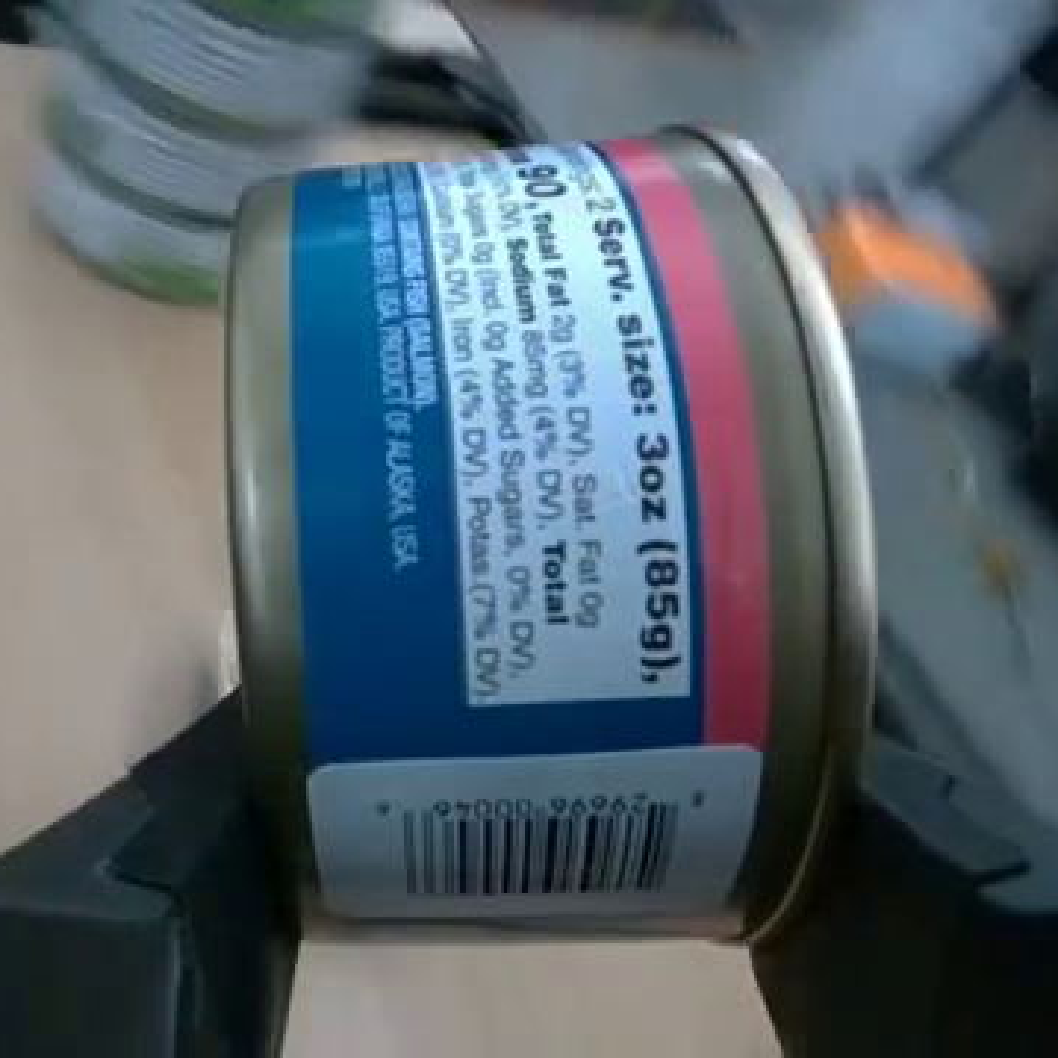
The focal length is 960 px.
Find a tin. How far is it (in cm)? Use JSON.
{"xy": [555, 502], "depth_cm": 6.9}
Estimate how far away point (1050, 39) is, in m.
2.771
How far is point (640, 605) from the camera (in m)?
0.069
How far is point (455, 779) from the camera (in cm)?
7.2
